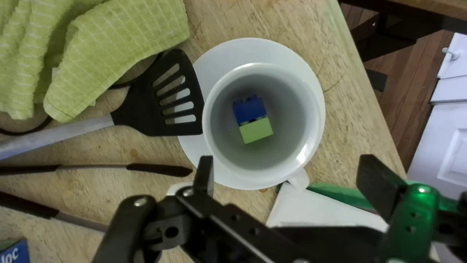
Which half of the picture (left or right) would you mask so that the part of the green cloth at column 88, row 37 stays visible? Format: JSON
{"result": "right"}
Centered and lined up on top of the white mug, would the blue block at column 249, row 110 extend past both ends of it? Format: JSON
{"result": "no"}
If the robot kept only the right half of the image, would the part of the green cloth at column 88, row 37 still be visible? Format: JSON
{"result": "no"}
